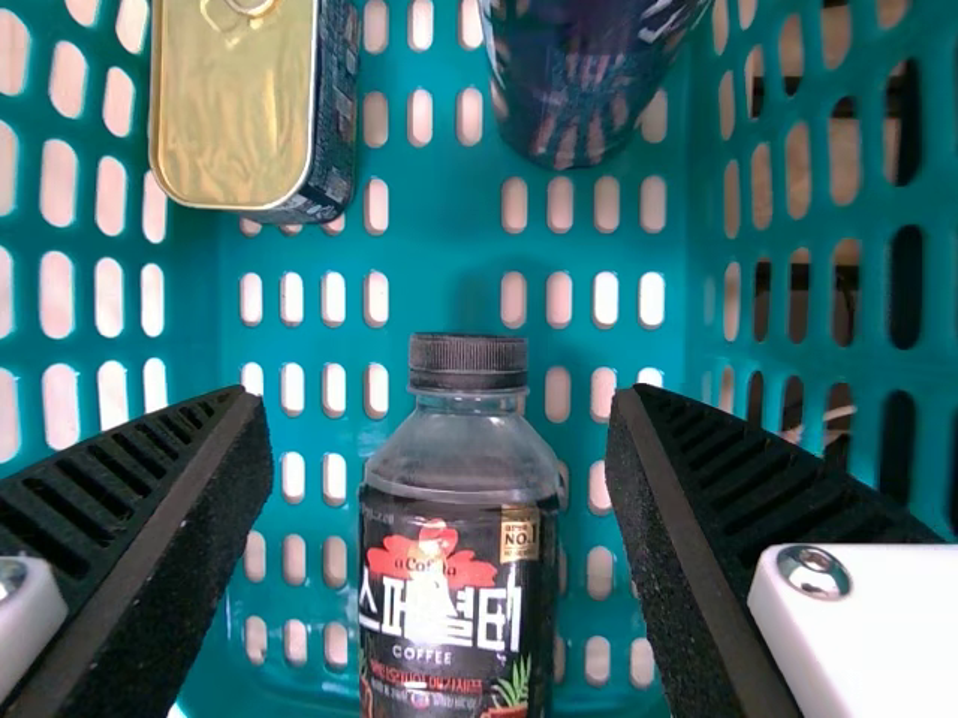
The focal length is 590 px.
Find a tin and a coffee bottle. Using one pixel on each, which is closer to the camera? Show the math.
Tin: pixel (231, 106), depth: about 19.2 cm
Coffee bottle: pixel (461, 591), depth: about 16.9 cm
Depths: 16.9 < 19.2
Answer: coffee bottle
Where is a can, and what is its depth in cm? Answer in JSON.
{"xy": [577, 75], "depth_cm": 13.9}
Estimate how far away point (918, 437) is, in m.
0.113
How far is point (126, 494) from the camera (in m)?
0.084
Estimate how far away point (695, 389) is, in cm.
22.0
